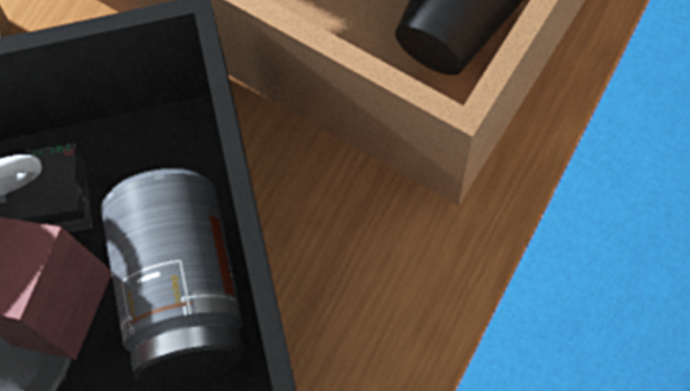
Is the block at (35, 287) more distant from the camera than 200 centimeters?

no

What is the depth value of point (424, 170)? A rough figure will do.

80 centimeters

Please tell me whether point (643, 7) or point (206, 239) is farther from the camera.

point (643, 7)

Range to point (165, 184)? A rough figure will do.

74 centimeters

